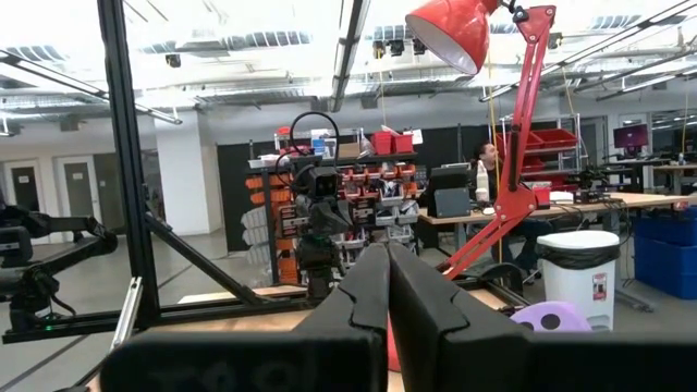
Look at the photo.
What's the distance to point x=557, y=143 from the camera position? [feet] 12.1
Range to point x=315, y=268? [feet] 2.4
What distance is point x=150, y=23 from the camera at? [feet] 10.6
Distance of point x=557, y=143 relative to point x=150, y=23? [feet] 13.6
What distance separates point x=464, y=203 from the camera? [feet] 7.3
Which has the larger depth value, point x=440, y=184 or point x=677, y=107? point x=677, y=107
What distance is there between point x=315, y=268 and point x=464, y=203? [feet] 5.5
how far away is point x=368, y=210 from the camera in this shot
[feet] 7.2
